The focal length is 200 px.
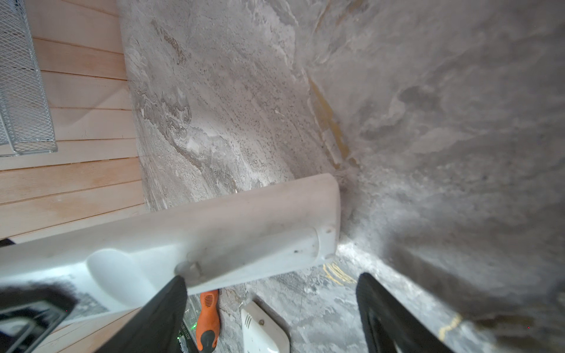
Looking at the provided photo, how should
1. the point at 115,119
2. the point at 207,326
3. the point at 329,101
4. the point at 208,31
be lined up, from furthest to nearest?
1. the point at 115,119
2. the point at 207,326
3. the point at 208,31
4. the point at 329,101

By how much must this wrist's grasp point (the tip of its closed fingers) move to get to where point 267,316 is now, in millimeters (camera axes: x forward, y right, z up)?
(88, -1, -74)

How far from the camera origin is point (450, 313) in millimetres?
84

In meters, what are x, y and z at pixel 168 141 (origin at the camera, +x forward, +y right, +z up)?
(0.312, -0.161, 0.046)

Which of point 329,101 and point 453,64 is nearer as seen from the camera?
point 453,64

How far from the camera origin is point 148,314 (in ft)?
0.225

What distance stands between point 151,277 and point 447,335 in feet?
0.441

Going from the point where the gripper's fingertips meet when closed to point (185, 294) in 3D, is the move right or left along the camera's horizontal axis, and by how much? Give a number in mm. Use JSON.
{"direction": "left", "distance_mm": 38}

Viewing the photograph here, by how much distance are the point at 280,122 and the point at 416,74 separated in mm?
78

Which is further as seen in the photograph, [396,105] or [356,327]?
[356,327]

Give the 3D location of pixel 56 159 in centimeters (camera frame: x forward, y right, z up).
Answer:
(44.6, -48.3, 2.9)

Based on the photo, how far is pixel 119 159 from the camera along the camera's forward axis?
1.732 feet

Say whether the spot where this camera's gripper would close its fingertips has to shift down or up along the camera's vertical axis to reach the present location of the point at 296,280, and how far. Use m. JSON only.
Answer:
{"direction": "down", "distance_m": 0.027}

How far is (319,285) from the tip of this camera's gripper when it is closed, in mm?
58

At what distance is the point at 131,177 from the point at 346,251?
62.0 cm

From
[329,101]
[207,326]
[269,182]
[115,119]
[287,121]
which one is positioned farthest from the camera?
[115,119]

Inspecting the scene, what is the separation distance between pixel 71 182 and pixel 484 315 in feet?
2.255

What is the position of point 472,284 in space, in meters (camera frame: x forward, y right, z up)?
(0.078, 0.081, -0.042)

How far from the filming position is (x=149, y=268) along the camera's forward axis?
0.290ft

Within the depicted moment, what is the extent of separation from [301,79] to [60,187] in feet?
2.037

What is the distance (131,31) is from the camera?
35.2 cm

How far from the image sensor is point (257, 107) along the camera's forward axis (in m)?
0.152

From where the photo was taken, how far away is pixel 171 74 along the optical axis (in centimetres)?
25.9

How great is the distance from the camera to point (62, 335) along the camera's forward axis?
538 millimetres

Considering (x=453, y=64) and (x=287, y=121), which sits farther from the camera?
(x=287, y=121)

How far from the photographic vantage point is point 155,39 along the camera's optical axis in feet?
0.915

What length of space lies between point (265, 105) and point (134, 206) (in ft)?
1.993
